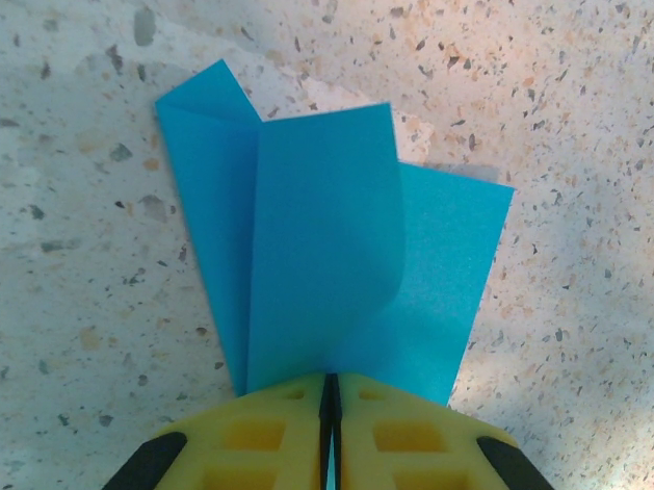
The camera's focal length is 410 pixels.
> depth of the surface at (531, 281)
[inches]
4.6 in
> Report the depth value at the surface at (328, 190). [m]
0.078 m
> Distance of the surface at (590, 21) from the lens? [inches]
4.0 in
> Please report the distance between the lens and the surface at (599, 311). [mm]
134 mm
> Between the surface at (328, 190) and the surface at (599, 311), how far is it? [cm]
11.2 cm
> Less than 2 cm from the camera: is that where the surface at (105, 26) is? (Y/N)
N
